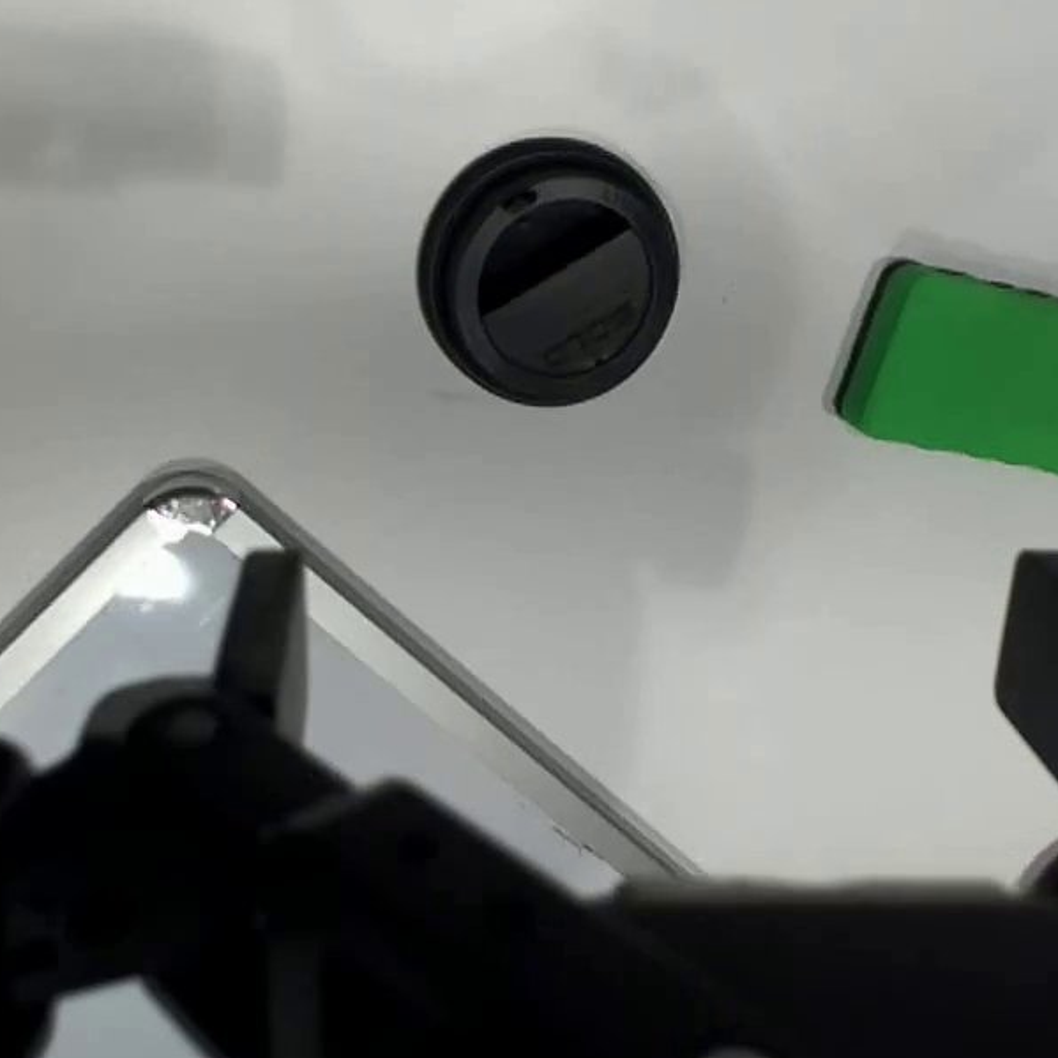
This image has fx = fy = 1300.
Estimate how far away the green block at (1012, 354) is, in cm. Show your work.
Physical size: about 5.5 cm
Edges: (988, 458), (1028, 289)
Size in the image = sqrt((1028 - 988)^2 + (458 - 289)^2) = 174 px
Distance = focal length * physical size / size in the image = 1300 * 5.5 / 174 = 41.1 cm
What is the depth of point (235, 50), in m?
0.353
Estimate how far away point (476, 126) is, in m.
0.372
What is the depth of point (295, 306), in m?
0.382
